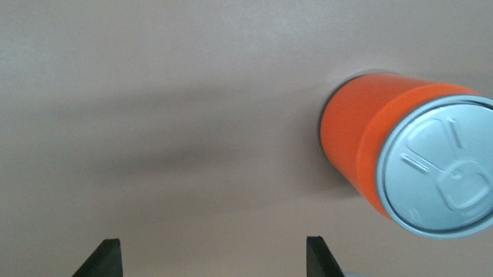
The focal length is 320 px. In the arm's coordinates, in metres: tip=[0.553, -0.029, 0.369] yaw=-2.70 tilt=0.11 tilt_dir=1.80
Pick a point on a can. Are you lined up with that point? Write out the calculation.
Can: pixel (408, 140)
Where the gripper would land: (231, 113)
Error right in the image ~ 0.191 m
Error up in the image ~ 0.007 m (measured parallel to the ground, though from here the point appears below the landing spot)
Image right, in the arm's axes = (cos(yaw), sin(yaw)) = (cos(-2.70), sin(-2.70)) = (-0.904, -0.427)
Image up, in the arm's axes = (-sin(yaw), cos(yaw)) = (0.427, -0.904)
Move = error right * image right + error up * image up = 0.191 * (-0.904, -0.427) + 0.007 * (0.427, -0.904) = (-0.170, -0.088) m
Target = tip + move = (0.553, -0.029) + (-0.170, -0.088) = (0.383, -0.117) m
Distance to move = sqrt((-0.170)**2 + (-0.088)**2) = 0.191 m
Lined up (within 0.02 m)? 0.191 >= 0.02, so no
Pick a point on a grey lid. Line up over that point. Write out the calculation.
Grey lid: pixel (436, 158)
Where the gripper would land: (231, 113)
Error right in the image ~ 0.224 m
Error up in the image ~ -0.014 m
Image right, in the arm's axes = (cos(yaw), sin(yaw)) = (cos(-2.70), sin(-2.70)) = (-0.904, -0.427)
Image up, in the arm's axes = (-sin(yaw), cos(yaw)) = (0.427, -0.904)
Move = error right * image right + error up * image up = 0.224 * (-0.904, -0.427) + (-0.014) * (0.427, -0.904) = (-0.208, -0.083) m
Target = tip + move = (0.553, -0.029) + (-0.208, -0.083) = (0.345, -0.112) m
Distance to move = sqrt((-0.208)**2 + (-0.083)**2) = 0.224 m
Lined up before the move (within 0.02 m)? 0.224 >= 0.02, so no
